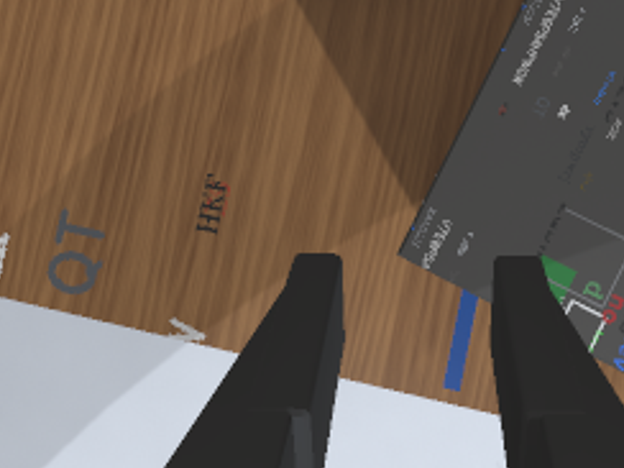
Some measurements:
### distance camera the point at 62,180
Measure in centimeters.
It's about 25.6 centimeters away.

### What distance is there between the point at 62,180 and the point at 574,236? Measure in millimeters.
Roughly 175 millimeters.

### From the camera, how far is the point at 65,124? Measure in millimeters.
Its depth is about 255 millimeters.

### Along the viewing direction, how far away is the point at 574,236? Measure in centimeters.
Close to 14.3 centimeters.

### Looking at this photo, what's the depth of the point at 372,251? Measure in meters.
The point at 372,251 sits about 0.228 meters away.

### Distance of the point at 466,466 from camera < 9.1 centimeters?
No

